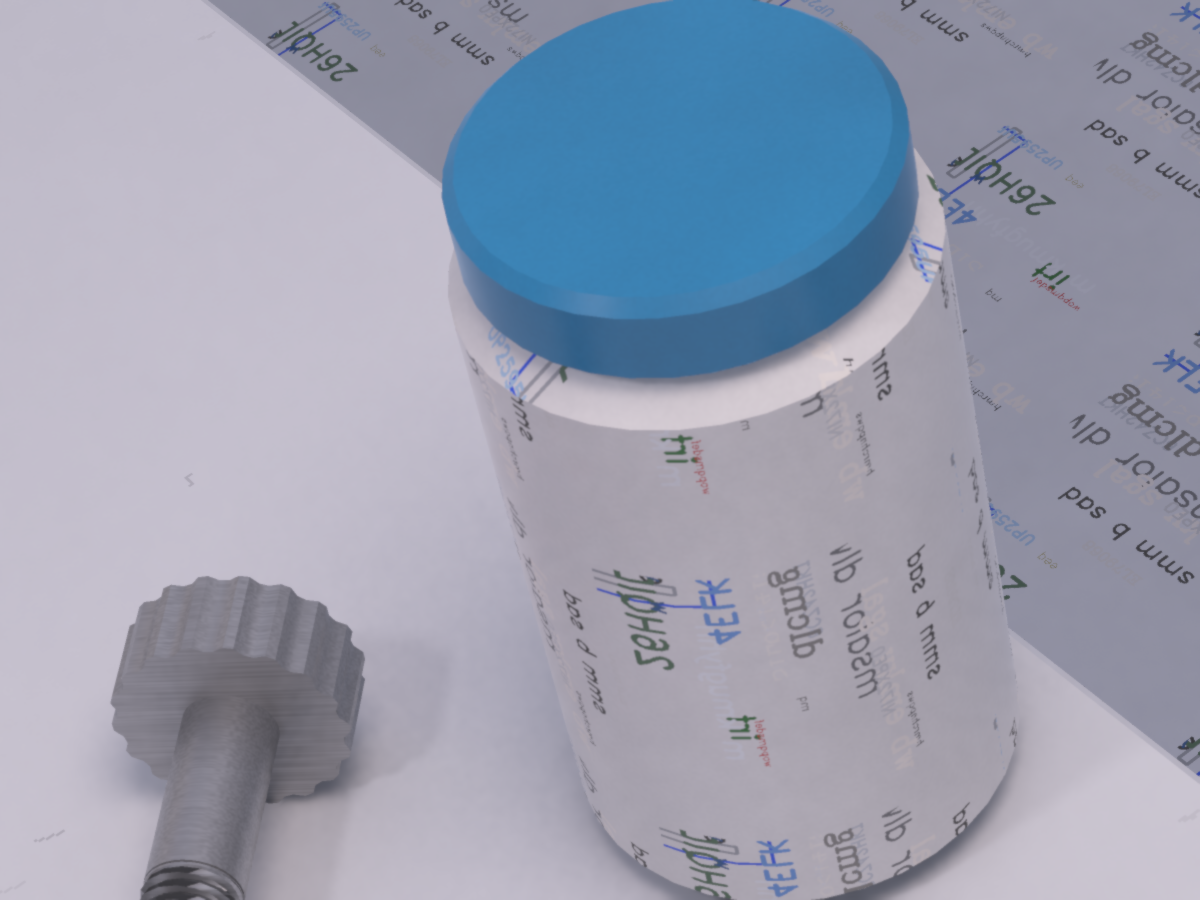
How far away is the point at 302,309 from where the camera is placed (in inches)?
28.60

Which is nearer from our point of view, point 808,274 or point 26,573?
point 808,274

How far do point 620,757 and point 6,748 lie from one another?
0.122m

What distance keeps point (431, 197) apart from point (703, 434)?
0.216 m

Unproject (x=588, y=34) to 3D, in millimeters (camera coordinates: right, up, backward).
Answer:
(-2, 58, -563)

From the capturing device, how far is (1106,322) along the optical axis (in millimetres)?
1978

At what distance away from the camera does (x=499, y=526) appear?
68.0 centimetres

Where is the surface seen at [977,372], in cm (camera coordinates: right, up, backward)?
(18.4, 3.8, -197.0)

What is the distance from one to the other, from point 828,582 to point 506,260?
6.7 centimetres

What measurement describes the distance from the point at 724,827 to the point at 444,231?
17.5 cm

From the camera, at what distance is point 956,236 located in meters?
2.040

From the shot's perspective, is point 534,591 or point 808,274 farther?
point 534,591

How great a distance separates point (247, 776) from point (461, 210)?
11.8 cm

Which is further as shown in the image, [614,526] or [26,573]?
[26,573]

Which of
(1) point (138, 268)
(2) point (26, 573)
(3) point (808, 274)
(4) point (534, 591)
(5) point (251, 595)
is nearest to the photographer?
(3) point (808, 274)

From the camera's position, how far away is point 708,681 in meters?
0.571

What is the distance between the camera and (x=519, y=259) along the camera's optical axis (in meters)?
0.533

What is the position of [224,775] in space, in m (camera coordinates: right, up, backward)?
(-0.057, -0.050, -0.617)

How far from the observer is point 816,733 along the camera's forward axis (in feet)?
1.901

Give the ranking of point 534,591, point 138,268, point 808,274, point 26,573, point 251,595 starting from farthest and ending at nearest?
1. point 138,268
2. point 26,573
3. point 251,595
4. point 534,591
5. point 808,274

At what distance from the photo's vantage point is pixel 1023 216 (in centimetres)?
204.1

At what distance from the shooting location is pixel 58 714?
0.668 metres

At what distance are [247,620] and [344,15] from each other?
165.2 cm
